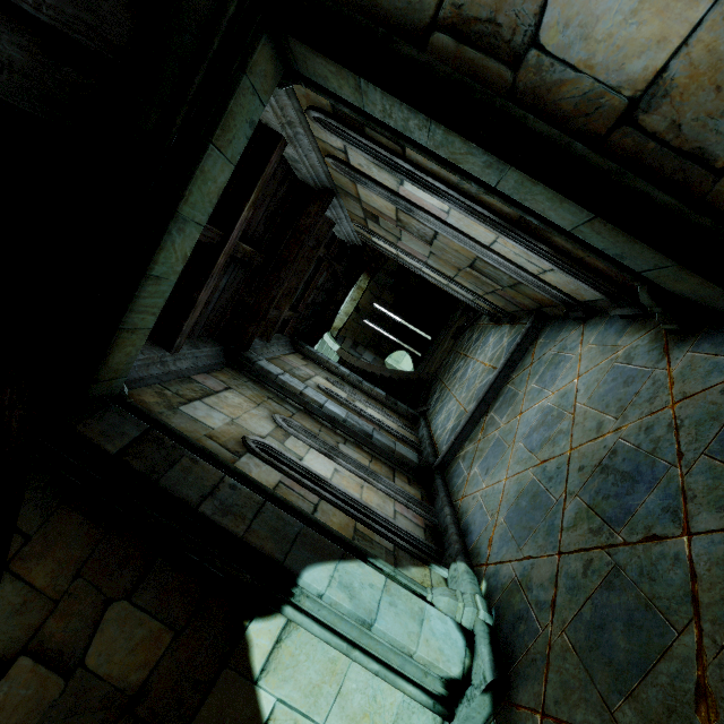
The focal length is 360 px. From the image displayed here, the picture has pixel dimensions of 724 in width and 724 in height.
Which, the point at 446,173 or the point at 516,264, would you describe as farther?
the point at 516,264

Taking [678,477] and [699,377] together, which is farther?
[699,377]

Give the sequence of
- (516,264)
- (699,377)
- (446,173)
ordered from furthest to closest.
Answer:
1. (516,264)
2. (446,173)
3. (699,377)

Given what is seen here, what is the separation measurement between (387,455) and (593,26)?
17.0 feet

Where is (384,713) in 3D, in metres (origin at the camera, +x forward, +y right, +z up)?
(2.53, 0.15, -2.46)

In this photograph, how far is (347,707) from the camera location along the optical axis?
251 cm

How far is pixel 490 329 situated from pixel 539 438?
5.05 m

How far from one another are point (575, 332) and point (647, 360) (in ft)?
5.06

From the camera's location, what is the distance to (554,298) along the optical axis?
448cm

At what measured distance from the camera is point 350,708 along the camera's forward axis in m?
2.51

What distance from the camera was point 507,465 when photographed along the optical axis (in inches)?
162

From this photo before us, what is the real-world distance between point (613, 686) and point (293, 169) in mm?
6042

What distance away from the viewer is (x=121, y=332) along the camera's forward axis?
8.78 ft

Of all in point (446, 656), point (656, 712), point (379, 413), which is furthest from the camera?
point (379, 413)

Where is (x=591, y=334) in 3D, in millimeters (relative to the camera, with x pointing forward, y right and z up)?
(4066, 2573, 311)

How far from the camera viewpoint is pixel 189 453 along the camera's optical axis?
287 centimetres

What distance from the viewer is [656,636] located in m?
1.79

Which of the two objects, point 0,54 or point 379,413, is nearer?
point 0,54

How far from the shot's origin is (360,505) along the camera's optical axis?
398cm

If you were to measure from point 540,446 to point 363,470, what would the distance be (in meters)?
2.26

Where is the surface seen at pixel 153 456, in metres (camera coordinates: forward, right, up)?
(2.73, -1.58, -0.71)

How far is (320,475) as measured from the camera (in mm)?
4039

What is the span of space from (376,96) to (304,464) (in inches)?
135
